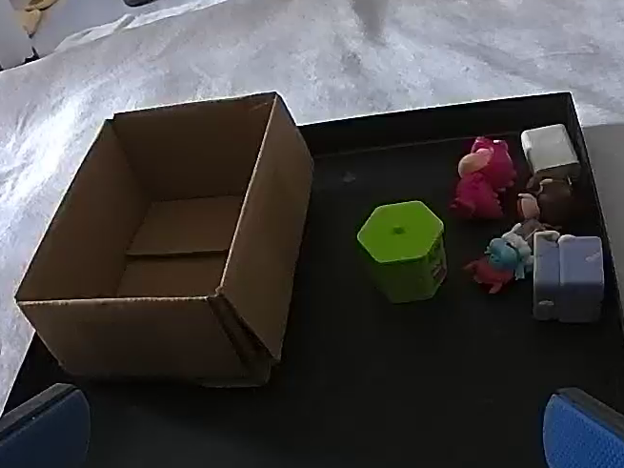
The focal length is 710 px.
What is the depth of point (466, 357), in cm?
40.3
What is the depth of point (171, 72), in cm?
79.0
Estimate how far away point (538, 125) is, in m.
0.52
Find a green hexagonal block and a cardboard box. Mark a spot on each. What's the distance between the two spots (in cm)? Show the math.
Green hexagonal block: at (402, 234), depth ≈ 42.7 cm
Cardboard box: at (170, 248), depth ≈ 52.4 cm
Difference in the image plane ≈ 16.2 cm
Depth difference = 52.4 - 42.7 = 9.7 cm
Total distance = √(difference in the image plane² + depth difference²) = √(16.2² + 9.7²) = 18.9 cm
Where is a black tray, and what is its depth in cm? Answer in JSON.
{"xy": [397, 424], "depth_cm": 38.2}
